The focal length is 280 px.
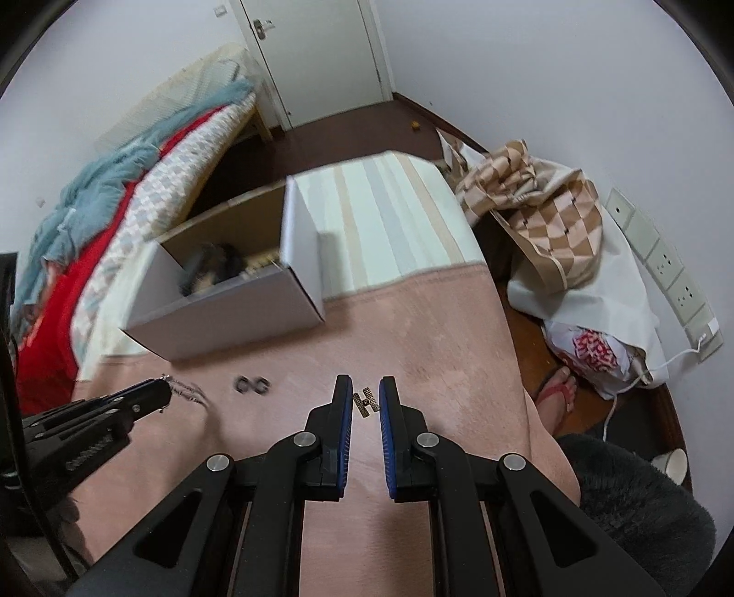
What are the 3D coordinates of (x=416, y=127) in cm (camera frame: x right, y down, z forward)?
(29.6, -106.2, 136.3)

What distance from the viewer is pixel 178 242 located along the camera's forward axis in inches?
10.13

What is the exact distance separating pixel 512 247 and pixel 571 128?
39.7 cm

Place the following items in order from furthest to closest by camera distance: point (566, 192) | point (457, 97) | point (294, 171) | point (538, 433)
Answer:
point (294, 171)
point (457, 97)
point (566, 192)
point (538, 433)

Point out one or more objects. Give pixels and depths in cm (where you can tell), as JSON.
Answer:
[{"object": "wall socket strip", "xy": [665, 267]}, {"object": "chain", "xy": [185, 391]}, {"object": "pink cloth", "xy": [413, 331], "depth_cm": 20.2}]

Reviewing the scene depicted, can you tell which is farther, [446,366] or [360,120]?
[360,120]

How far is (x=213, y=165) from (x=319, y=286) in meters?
1.026

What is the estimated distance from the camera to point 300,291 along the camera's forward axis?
188mm

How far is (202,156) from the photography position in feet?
2.532

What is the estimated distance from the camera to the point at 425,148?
123.3 centimetres

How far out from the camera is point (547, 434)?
164 millimetres

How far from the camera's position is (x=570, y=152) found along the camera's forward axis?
52.3 cm

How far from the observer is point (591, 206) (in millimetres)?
431

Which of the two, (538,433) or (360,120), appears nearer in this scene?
(538,433)

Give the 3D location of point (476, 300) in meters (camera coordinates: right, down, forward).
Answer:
(0.085, -0.009, 0.206)

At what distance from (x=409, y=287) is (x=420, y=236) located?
0.059 m

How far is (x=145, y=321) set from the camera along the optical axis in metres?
0.180

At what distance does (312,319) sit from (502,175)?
56.2cm
